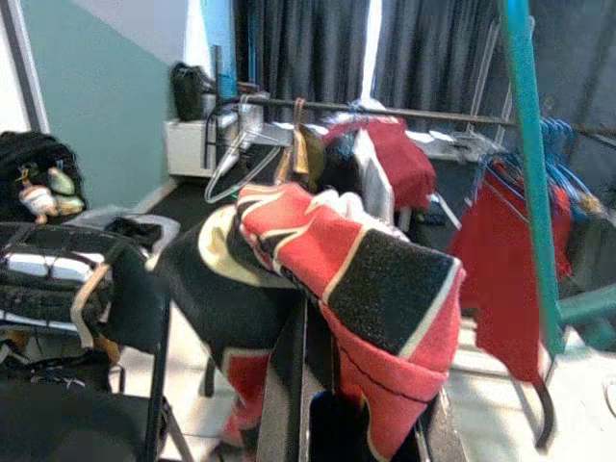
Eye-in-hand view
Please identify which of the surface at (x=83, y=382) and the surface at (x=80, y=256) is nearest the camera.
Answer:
surface at (x=80, y=256)
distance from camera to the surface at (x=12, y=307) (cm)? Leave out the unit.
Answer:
75.4
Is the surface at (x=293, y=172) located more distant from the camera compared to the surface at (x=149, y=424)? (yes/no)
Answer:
yes
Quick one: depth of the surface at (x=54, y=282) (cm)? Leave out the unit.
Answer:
75.9
